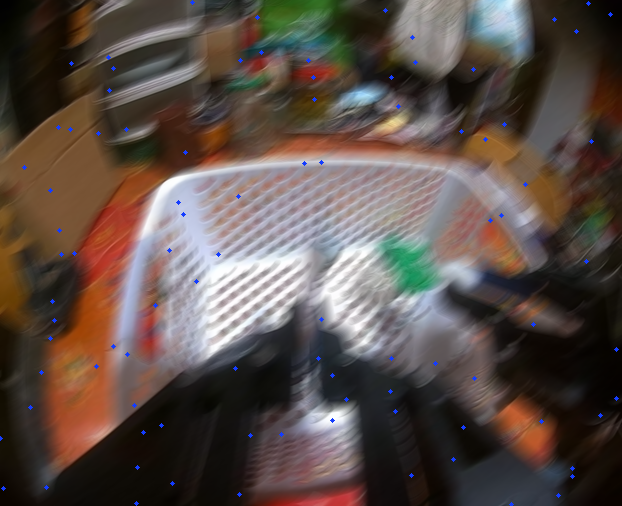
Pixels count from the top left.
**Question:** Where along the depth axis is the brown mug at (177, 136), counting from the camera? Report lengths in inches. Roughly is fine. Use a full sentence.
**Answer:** From the viewpoint of this photo, the brown mug at (177, 136) is 15 inches away.

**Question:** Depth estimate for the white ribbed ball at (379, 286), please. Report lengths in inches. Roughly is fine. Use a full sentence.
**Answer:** The estimated depth of the white ribbed ball at (379, 286) from the camera is 10 inches.

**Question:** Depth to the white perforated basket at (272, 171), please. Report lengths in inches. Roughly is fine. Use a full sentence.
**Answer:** The distance between the camera and the white perforated basket at (272, 171) comes out to 8 inches.

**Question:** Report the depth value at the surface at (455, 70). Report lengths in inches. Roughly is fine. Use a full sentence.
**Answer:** The surface at (455, 70) has a depth from the camera of 27 inches.

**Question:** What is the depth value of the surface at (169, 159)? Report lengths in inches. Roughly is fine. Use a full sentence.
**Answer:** The surface at (169, 159) has a depth from the camera of 16 inches.

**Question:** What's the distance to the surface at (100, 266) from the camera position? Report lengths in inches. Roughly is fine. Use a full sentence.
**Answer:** The range from the camera to the surface at (100, 266) is 11 inches.

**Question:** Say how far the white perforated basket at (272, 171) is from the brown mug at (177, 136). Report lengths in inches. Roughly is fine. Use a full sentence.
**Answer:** The straight-line distance between the white perforated basket at (272, 171) and the brown mug at (177, 136) is 12 inches.

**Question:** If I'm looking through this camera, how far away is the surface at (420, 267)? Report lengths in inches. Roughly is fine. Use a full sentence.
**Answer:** The surface at (420, 267) appears at a camera distance of 11 inches.

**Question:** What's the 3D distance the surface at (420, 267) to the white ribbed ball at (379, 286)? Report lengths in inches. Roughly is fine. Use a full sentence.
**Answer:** The surface at (420, 267) and the white ribbed ball at (379, 286) are 4 inches apart.

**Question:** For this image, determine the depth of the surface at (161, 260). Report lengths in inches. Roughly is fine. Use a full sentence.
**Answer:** Along the camera's viewing axis, the surface at (161, 260) is 6 inches out.

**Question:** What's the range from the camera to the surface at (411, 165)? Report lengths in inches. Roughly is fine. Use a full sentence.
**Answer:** Relative to the camera, the surface at (411, 165) sits at a depth of 9 inches.

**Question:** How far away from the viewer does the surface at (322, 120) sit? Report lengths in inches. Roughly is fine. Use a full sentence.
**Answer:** From where the picture was taken, the surface at (322, 120) is about 21 inches away.

